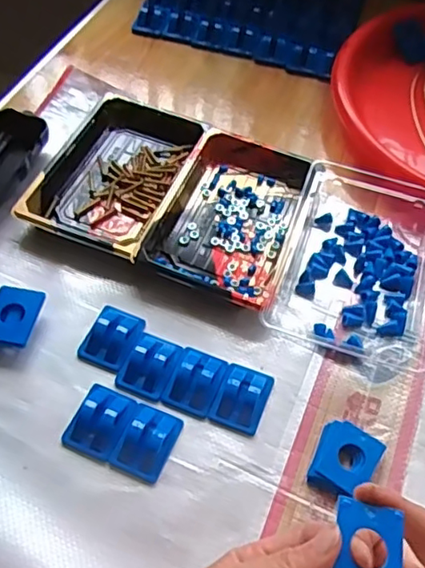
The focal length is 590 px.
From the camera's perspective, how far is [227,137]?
52.7 cm

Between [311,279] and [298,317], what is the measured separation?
38 mm

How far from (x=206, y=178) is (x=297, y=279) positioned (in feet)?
0.42

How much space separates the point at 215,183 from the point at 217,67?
0.588 ft

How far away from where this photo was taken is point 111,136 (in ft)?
1.79

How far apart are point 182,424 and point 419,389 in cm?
17.0

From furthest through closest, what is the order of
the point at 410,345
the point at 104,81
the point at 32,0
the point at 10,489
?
1. the point at 32,0
2. the point at 104,81
3. the point at 410,345
4. the point at 10,489

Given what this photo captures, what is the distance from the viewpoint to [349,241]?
0.49m

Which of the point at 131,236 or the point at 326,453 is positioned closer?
the point at 326,453

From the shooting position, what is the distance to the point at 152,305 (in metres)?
0.45

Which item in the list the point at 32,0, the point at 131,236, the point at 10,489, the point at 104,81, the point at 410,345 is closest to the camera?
the point at 10,489

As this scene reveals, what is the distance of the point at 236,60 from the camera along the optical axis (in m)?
0.63

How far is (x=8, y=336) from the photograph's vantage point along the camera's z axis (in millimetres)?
416

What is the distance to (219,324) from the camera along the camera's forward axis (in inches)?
17.54

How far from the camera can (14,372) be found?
16.56 inches

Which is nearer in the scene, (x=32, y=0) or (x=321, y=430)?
(x=321, y=430)

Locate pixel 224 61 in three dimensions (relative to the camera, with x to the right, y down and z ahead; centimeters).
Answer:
(1.3, -24.2, 63.0)

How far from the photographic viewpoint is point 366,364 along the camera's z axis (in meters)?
0.43

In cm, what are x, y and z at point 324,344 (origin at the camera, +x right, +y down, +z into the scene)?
(8.3, 4.5, 43.2)

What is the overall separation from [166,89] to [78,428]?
0.36 meters

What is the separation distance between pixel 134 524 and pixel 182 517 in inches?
1.15

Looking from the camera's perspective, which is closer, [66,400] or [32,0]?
[66,400]

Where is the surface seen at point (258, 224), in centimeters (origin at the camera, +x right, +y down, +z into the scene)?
(3.9, -5.0, 49.5)
